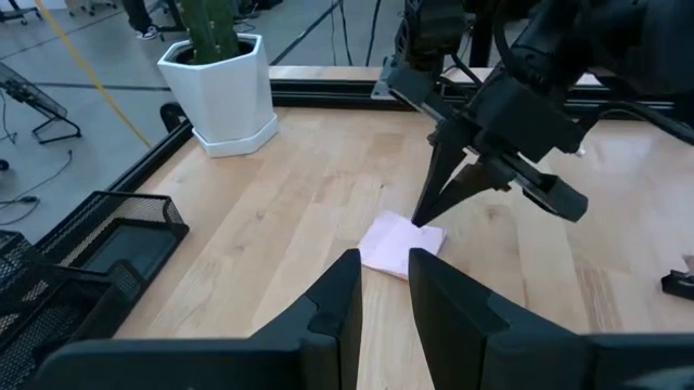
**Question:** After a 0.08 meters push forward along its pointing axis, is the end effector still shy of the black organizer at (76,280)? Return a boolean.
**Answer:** True

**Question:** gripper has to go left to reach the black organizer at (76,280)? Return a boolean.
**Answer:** True

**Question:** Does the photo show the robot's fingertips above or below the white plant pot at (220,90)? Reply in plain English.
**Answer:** In the photo, the robot's fingertips are below the white plant pot at (220,90).

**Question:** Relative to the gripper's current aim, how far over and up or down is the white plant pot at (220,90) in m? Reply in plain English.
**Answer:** 0.178 meters to the left and 0.033 meters up, then it's aligned.

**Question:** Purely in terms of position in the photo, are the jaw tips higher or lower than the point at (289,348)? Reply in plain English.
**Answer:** In the photo, the jaw tips appear higher than the point at (289,348).

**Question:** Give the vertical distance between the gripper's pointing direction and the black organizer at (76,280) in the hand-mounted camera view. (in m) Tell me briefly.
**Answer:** That's 0.126 meters down, gripper frame.

